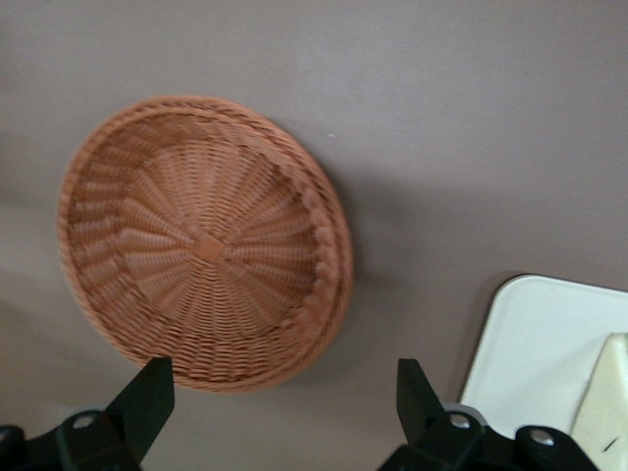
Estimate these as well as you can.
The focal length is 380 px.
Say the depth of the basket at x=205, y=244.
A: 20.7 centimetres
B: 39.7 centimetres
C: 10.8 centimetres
B
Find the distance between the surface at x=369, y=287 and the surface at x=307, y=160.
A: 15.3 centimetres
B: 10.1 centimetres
A
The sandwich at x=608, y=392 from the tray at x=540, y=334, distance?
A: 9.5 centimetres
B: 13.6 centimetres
A
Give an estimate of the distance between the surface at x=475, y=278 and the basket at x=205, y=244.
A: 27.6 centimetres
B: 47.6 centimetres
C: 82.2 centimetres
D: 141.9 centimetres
A
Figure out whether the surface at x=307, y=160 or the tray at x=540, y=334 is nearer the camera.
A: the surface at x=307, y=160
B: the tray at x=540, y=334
A
